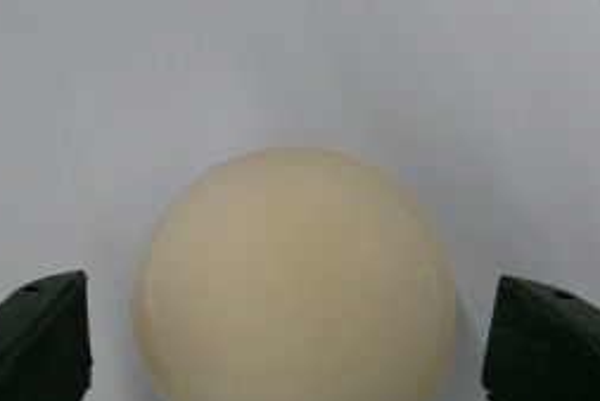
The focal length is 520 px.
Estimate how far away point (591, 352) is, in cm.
6.8
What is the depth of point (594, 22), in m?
0.15
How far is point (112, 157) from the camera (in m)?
0.15
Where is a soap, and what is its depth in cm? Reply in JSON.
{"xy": [295, 285], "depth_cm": 9.9}
